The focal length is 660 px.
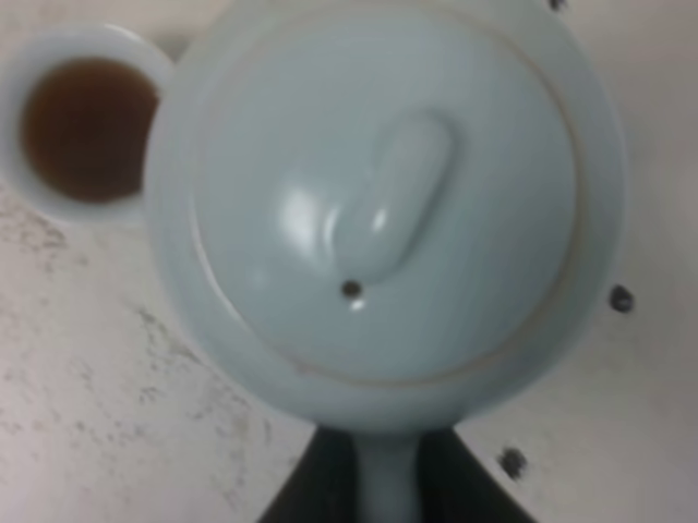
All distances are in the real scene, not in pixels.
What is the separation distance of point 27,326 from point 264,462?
0.09m

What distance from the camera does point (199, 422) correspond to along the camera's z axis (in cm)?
22.6

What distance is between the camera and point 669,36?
25.6 cm

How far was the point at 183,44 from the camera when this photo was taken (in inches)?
9.05

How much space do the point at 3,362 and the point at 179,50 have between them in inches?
4.69

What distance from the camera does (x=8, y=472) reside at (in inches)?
8.58

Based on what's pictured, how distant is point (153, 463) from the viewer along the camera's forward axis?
22.4cm

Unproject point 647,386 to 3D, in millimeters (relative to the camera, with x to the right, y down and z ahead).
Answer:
(109, 46, 248)

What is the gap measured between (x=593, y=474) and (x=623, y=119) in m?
0.13

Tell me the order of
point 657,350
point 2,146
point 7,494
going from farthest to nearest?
point 657,350 > point 7,494 > point 2,146

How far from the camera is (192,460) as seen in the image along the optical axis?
22.6 cm

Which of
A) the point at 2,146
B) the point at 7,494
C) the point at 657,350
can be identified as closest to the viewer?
the point at 2,146

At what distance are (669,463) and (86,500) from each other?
20.7cm

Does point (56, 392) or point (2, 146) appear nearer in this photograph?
point (2, 146)

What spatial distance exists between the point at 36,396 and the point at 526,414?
168 millimetres

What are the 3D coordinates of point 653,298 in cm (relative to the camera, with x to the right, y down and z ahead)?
(11.2, 1.3, 25.0)

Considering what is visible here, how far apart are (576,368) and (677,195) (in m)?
0.08

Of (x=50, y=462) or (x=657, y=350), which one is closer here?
(x=50, y=462)

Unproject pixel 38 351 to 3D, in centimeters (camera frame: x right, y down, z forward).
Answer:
(-10.3, 2.9, 22.1)

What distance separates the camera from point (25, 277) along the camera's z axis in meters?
0.22

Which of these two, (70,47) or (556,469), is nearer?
(70,47)

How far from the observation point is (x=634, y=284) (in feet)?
0.82

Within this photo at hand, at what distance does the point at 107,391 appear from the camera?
223mm
